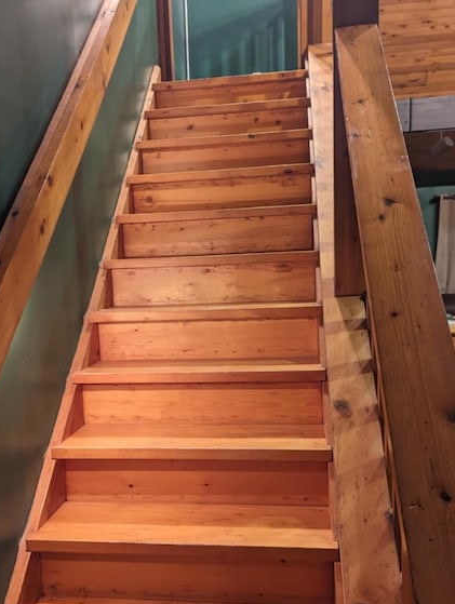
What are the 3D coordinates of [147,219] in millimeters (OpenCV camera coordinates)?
(-374, -377, 2562)

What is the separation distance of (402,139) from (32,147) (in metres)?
1.07

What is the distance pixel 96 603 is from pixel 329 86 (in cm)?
298

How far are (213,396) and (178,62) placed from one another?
4.01m

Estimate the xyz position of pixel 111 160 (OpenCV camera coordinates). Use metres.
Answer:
(-0.55, -0.67, 2.64)

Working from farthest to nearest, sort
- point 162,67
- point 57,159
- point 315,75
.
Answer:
1. point 162,67
2. point 315,75
3. point 57,159

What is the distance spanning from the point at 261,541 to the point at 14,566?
2.17 feet

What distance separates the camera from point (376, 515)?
4.40 ft

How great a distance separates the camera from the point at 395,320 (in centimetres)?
96

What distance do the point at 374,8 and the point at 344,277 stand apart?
796mm

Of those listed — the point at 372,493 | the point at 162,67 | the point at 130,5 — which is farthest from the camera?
the point at 162,67

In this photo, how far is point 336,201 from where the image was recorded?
6.10 feet

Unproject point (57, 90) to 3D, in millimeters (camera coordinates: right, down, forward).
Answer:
(-586, -726, 1913)

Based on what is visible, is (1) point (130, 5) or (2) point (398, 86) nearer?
(1) point (130, 5)

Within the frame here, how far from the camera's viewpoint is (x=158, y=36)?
4.18 metres

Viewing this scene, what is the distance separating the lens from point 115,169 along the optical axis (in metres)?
2.69

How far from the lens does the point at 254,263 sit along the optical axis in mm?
2260

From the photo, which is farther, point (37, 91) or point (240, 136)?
point (240, 136)

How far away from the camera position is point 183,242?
2.53 meters

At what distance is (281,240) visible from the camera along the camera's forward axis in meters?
2.46

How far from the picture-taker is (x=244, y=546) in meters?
1.37

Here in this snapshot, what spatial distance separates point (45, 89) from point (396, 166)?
1.20 metres

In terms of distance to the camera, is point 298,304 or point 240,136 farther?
point 240,136
